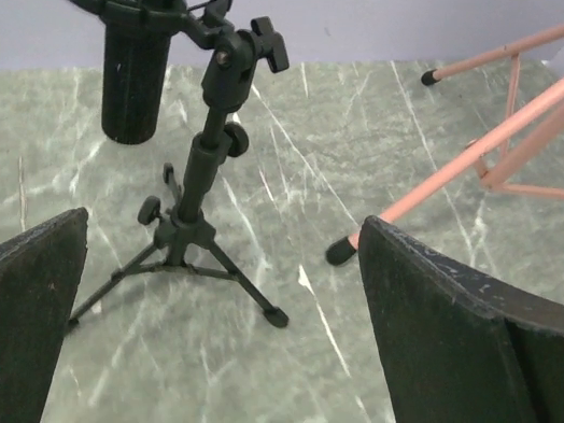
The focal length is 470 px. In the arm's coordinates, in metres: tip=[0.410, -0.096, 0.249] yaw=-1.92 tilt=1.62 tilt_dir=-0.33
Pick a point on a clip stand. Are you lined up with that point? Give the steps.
Clip stand: pixel (243, 46)
Spot straight below the gripper: (148, 411)
Offset right in the image ≈ 0.006 m
Offset up in the image ≈ 0.095 m
Image right, in the arm's axes = (cos(yaw), sin(yaw)) = (cos(-1.92), sin(-1.92)) = (-0.342, -0.940)
Image up, in the arm's axes = (-sin(yaw), cos(yaw)) = (0.940, -0.342)
Move = offset right · image right + offset up · image up = 0.006 · (-0.342, -0.940) + 0.095 · (0.940, -0.342) = (0.087, -0.038) m
Target = tip + move = (0.410, -0.096) + (0.087, -0.038) = (0.497, -0.134) m
Distance to move = √(0.087² + (-0.038)²) = 0.095 m
Lined up (within 0.02 m)? 0.095 ≥ 0.02, so no
